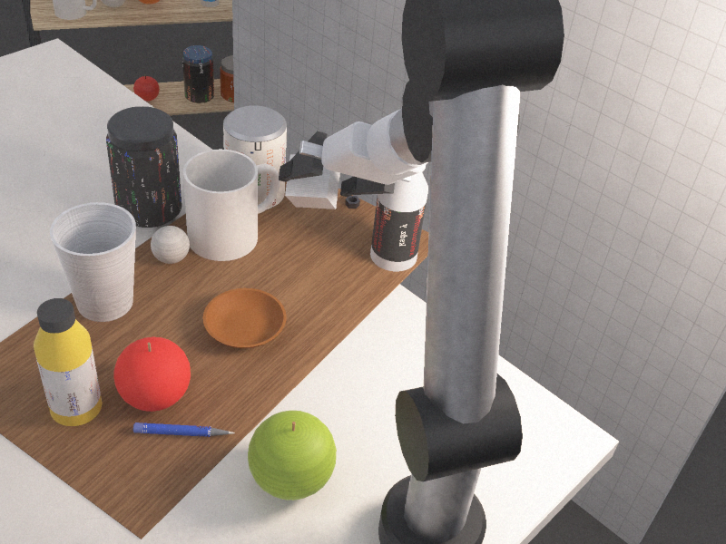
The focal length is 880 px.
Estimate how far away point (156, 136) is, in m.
0.969
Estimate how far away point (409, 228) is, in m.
0.985
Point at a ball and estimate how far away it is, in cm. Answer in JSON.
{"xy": [170, 244], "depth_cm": 97.5}
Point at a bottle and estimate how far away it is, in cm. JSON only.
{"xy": [399, 224], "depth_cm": 97.8}
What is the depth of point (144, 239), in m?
1.032
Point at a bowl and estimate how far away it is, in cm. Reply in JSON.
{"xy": [244, 317], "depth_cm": 94.6}
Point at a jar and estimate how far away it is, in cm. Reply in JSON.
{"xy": [144, 165], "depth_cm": 97.9}
